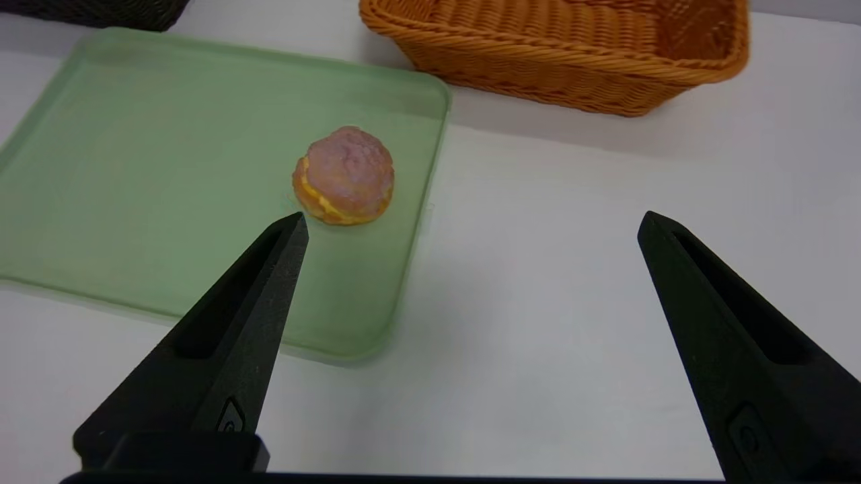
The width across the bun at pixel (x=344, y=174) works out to 79mm.
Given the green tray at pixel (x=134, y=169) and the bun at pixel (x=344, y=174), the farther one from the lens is the green tray.
